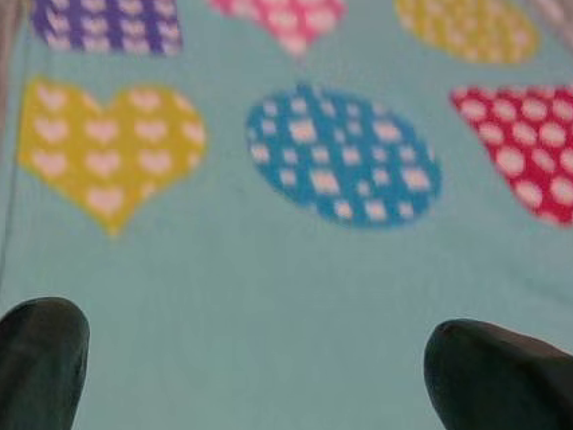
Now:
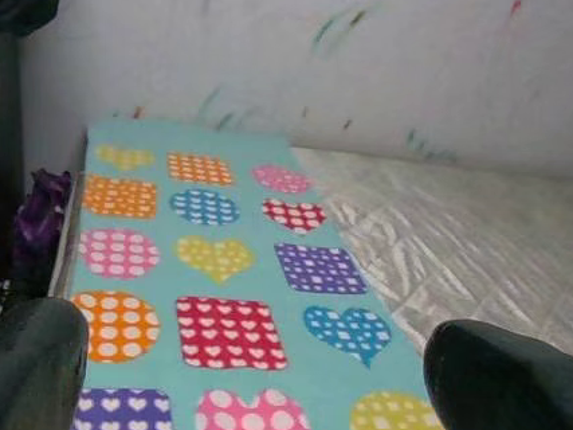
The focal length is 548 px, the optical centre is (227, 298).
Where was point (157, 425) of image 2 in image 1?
out of view
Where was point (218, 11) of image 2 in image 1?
out of view
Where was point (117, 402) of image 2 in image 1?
out of view
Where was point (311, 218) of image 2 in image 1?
out of view
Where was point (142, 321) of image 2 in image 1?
out of view
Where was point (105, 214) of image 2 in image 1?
out of view
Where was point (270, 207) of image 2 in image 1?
out of view
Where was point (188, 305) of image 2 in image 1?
out of view
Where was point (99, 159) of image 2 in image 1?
out of view
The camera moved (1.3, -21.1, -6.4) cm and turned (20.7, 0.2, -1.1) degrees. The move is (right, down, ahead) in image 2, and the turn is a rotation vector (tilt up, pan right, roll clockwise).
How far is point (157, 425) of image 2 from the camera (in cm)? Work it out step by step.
Same point in image 1: out of view, so can't triangulate
Depth by eye: about 56.4 cm
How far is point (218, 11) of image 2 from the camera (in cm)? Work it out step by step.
Same point in image 1: out of view, so can't triangulate
Depth by eye: about 118.5 cm
